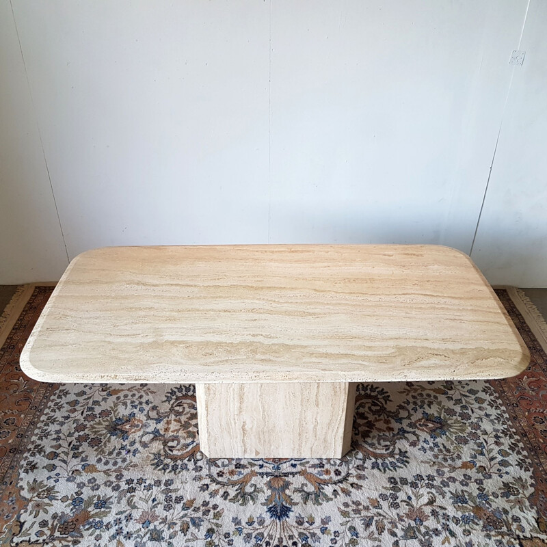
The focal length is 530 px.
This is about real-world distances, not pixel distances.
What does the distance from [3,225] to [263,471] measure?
5.31 ft

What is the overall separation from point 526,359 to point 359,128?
45.3 inches

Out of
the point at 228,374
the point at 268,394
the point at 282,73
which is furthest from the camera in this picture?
the point at 282,73

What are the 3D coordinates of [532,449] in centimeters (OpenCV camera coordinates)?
(88, 60, 179)

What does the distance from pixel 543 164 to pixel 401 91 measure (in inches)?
28.1

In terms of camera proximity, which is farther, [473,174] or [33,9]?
[473,174]

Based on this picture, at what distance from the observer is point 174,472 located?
1.71 meters

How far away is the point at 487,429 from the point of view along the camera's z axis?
1866mm

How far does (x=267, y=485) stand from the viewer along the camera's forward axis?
1667mm

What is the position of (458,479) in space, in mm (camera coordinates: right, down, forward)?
(592, 659, 1685)

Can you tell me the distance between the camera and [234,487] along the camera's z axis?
166cm

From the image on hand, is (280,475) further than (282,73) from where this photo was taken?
No

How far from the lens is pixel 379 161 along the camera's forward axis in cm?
221

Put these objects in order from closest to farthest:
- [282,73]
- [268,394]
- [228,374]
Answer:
1. [228,374]
2. [268,394]
3. [282,73]

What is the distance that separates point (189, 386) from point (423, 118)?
55.6 inches

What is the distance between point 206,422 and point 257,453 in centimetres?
21

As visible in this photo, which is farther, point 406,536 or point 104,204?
point 104,204

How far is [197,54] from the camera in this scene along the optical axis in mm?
1973

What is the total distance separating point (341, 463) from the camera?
174 cm

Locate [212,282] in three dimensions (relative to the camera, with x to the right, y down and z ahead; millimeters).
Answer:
(-192, 27, 1673)

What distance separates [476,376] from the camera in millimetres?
1330

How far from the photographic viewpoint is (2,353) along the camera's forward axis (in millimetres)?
2162

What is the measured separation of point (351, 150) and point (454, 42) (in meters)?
0.54
